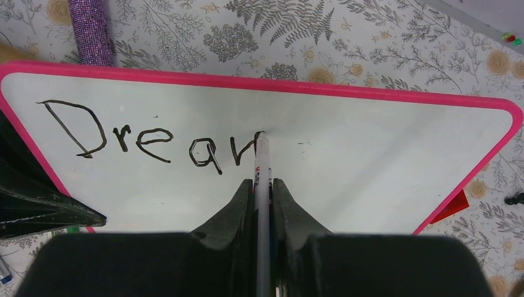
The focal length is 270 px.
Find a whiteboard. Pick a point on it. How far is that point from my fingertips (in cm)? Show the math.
Where the fingertips would meet: at (263, 184), depth ≈ 14.9 cm
Whiteboard: at (377, 154), depth ≈ 20.3 cm
Forward = object depth - fingertip depth = 20.3 - 14.9 = 5.4 cm
Right of the fingertips ≈ 8.7 cm
Down from the fingertips ≈ -1.6 cm
Straight-line distance = √(forward² + right² + down²) = √(5.4² + 8.7² + (-1.6)²) = 10.4 cm
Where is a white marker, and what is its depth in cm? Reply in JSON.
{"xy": [262, 176], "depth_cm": 14.1}
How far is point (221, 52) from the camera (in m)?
0.371
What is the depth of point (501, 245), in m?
0.420
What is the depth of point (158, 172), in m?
0.215
